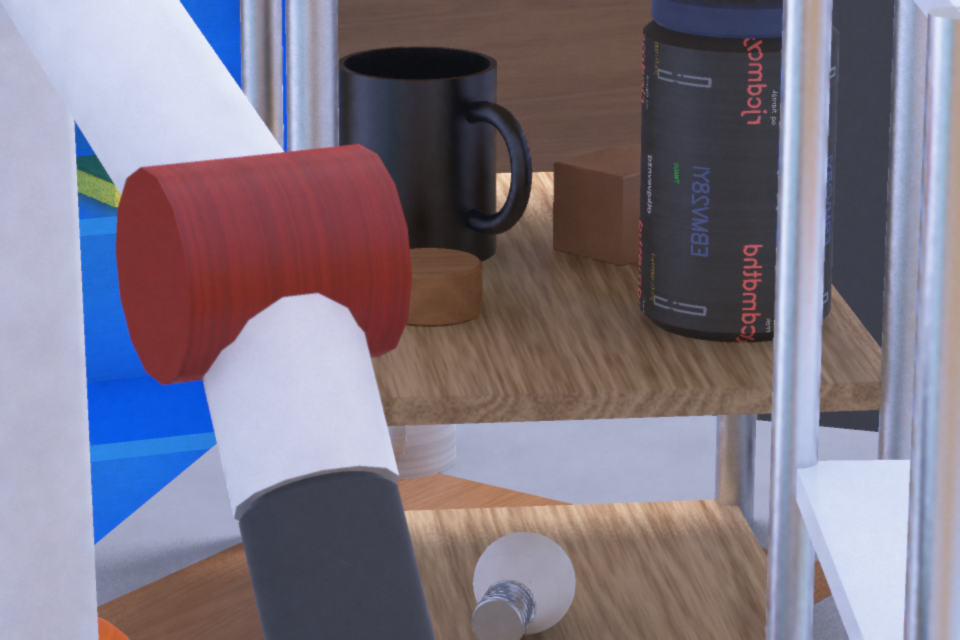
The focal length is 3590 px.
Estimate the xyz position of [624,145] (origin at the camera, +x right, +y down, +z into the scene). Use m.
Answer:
(0.182, -0.219, 4.513)

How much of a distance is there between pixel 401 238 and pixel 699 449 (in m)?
1.062

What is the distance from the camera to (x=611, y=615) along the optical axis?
5.748 feet

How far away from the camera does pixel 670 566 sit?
181.8cm

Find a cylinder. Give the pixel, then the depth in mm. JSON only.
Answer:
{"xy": [444, 287], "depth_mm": 1580}

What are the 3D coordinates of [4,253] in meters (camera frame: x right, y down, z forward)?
(-0.157, -0.022, 1.182)

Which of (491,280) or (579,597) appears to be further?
(579,597)

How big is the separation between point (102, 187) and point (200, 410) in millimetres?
264

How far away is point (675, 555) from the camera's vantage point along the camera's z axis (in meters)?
1.833

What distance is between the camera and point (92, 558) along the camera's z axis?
122.8 centimetres

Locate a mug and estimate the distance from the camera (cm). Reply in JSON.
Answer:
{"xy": [437, 141], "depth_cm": 165.6}

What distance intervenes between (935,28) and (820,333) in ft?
1.120

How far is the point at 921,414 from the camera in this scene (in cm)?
96.6

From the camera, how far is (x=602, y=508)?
1901 millimetres

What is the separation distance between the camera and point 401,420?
1491 mm

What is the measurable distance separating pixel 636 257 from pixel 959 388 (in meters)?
0.729

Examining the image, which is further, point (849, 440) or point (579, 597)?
point (849, 440)

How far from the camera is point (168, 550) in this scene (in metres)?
1.875

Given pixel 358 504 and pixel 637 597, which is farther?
pixel 637 597
